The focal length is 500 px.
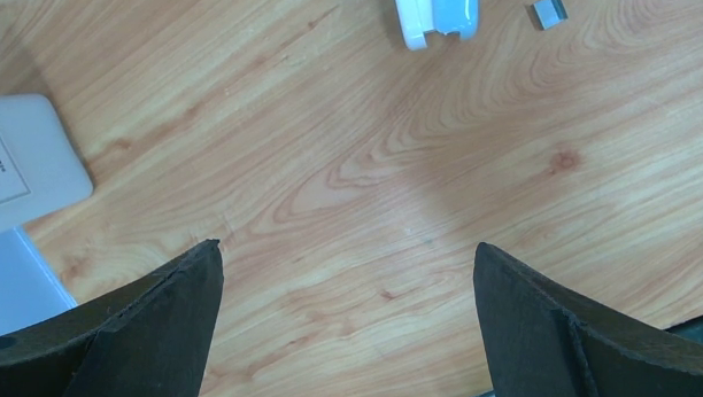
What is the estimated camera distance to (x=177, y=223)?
0.333 metres

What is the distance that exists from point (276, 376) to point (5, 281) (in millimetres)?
225

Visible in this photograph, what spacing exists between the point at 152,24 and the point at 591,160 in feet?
0.870

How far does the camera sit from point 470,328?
31.0cm

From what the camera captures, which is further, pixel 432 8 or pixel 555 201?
pixel 555 201

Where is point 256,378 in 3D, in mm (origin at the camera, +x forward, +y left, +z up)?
(355, 68, -128)

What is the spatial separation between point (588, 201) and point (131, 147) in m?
0.282

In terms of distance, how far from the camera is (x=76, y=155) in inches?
12.94

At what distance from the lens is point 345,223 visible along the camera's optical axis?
30.7 centimetres

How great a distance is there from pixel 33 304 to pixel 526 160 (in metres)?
0.374

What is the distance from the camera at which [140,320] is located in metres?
0.091

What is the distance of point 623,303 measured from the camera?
0.285m

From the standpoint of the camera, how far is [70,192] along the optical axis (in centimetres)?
31.4

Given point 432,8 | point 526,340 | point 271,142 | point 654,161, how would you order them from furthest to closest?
point 271,142, point 654,161, point 432,8, point 526,340

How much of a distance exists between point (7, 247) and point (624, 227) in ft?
1.406

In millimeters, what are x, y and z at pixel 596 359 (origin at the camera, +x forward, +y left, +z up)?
(76, -38, -25)

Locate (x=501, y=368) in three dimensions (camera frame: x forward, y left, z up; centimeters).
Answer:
(12.2, -3.7, -4.2)

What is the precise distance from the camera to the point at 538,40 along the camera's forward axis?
256 mm

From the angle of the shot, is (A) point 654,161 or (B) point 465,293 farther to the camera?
(B) point 465,293

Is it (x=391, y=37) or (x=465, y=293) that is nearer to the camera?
(x=391, y=37)

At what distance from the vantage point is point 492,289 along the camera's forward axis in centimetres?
13.1

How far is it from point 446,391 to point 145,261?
0.733 ft

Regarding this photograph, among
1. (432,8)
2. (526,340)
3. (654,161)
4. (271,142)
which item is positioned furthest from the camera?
(271,142)
